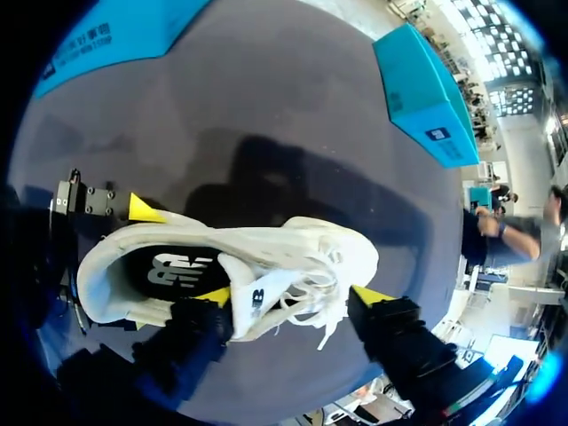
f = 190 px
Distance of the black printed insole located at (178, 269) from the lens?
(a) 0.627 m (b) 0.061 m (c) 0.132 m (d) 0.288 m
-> (c) 0.132 m
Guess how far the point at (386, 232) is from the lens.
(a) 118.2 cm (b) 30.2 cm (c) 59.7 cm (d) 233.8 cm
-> (b) 30.2 cm
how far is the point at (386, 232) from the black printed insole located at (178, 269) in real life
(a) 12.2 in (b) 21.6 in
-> (a) 12.2 in
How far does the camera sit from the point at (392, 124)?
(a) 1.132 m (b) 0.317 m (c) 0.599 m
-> (b) 0.317 m
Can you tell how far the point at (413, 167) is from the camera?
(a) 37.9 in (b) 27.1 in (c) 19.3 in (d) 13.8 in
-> (d) 13.8 in
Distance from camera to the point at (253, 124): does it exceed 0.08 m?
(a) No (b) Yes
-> (b) Yes
